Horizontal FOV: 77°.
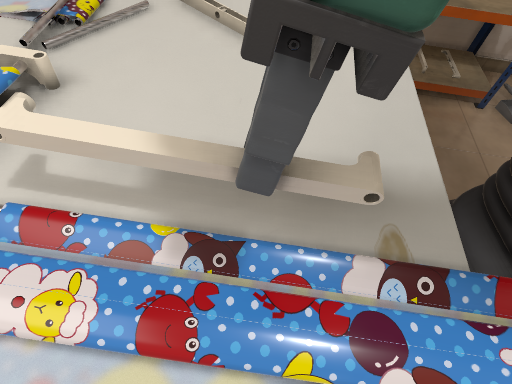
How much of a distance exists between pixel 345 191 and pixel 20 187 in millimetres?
262

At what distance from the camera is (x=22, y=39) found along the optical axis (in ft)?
1.224

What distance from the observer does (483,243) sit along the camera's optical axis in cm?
50.9

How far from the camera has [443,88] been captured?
1626mm

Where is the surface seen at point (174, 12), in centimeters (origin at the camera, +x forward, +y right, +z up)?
(48.0, -12.1, 26.6)

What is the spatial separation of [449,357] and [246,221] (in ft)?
0.542

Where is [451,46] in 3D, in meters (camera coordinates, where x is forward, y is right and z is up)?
(1.857, 1.122, 0.835)

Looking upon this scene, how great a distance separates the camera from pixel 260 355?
195 mm

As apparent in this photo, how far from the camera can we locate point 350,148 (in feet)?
1.100

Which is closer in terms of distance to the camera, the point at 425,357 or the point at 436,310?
the point at 425,357

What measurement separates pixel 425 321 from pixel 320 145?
0.185m

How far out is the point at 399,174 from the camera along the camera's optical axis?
1.046 ft

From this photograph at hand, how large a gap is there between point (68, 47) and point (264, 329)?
1.337ft

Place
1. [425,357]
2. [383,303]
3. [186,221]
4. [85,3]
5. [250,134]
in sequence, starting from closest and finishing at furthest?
[250,134] → [425,357] → [383,303] → [186,221] → [85,3]

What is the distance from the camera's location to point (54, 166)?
0.287m

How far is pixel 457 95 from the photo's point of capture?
174.5 centimetres

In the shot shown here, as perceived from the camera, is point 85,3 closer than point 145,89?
No

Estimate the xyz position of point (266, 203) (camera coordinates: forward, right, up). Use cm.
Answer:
(28.3, 0.9, -1.0)

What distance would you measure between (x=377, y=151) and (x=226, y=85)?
18.7 cm

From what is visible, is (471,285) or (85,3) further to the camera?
(85,3)

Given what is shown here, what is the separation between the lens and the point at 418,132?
0.361 meters

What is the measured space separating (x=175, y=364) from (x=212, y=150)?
136 millimetres

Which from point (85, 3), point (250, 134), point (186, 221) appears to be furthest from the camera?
point (85, 3)
